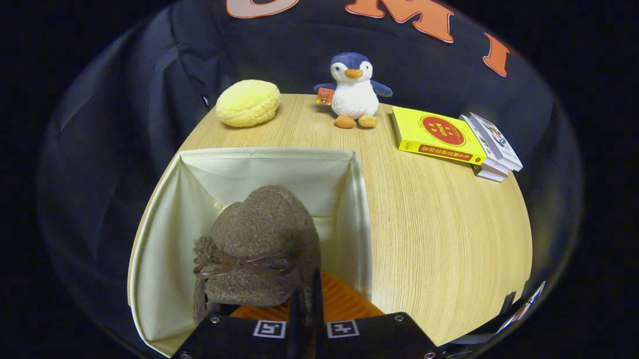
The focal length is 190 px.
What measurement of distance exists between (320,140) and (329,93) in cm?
15.1

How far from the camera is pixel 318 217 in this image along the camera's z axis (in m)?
0.288

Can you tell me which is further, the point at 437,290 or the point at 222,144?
the point at 222,144

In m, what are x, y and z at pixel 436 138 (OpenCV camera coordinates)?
(0.299, -0.129, 0.404)

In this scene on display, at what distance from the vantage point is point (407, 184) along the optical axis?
1.221 feet

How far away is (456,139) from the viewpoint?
40.0 cm

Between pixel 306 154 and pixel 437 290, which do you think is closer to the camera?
pixel 306 154

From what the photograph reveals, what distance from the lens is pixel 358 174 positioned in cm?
16.9

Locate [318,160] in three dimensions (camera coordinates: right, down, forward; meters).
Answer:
(0.000, -0.022, 0.189)

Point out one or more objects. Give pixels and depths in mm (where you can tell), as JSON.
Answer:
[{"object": "brown fuzzy shoe", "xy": [257, 246]}, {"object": "wooden table", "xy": [440, 240], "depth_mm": 296}, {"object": "cream fabric storage box", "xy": [166, 235]}]

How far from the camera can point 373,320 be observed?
57 millimetres

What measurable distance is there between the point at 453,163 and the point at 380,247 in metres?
0.357

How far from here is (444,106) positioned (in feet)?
1.837

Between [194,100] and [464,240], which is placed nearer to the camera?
[464,240]

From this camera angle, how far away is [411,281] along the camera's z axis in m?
0.250

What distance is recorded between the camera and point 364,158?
1.344 ft

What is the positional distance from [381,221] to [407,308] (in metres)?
0.195

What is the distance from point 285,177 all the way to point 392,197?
0.236 meters
